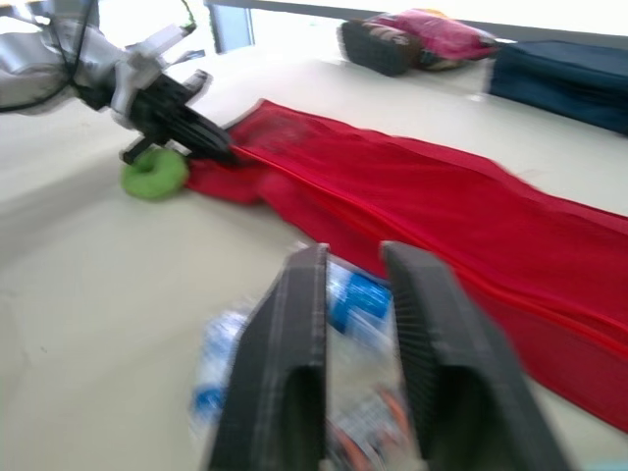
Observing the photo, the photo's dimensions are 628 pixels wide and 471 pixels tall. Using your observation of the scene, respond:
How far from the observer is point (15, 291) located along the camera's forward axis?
277 mm

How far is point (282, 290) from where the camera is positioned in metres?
0.073

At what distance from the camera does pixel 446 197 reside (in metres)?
0.314

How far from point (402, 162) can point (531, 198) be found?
4.34 inches

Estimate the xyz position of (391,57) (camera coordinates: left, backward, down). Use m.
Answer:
(-0.113, -0.569, -0.266)

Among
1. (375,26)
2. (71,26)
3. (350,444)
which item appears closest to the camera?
(350,444)

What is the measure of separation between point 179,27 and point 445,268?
0.351m

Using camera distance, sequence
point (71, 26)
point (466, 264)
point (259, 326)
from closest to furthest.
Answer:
point (259, 326), point (466, 264), point (71, 26)

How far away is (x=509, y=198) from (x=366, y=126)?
21.1 centimetres

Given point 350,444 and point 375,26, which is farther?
point 375,26

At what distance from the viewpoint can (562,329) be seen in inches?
8.22

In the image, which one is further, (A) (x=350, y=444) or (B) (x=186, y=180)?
(B) (x=186, y=180)

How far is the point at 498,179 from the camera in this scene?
316 millimetres

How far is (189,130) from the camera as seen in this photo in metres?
0.363

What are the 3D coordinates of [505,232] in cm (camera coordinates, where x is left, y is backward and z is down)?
(-13.9, -27.8, -0.3)

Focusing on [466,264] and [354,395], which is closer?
[354,395]

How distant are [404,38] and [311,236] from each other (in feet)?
1.387

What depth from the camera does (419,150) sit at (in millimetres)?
353

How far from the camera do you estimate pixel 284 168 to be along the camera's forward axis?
0.341 m

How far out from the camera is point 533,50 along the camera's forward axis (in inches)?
18.63

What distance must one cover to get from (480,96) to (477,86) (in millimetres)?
43

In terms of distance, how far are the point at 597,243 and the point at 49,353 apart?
0.367 meters

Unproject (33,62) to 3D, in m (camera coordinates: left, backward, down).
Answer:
(0.235, -0.317, -0.145)
